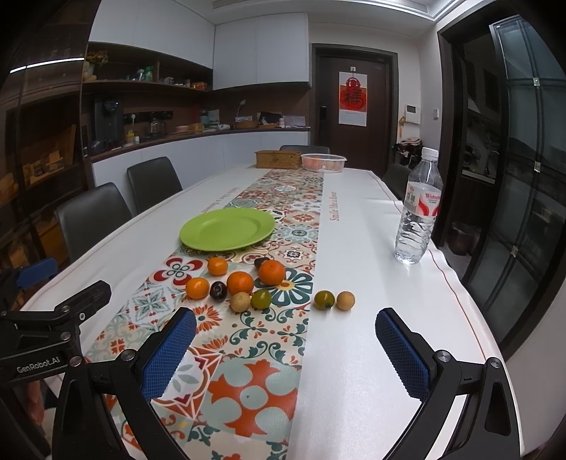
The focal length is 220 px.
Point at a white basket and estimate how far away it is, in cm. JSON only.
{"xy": [323, 162], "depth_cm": 109.4}
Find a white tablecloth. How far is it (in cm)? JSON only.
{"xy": [357, 248], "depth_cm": 43.2}
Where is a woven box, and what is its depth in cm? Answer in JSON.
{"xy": [278, 159], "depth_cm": 117.1}
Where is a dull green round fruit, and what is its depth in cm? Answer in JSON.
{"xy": [261, 299], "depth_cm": 27.8}
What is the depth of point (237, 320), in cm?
27.1
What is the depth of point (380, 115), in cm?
204.9
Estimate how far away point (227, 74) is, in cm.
168.6
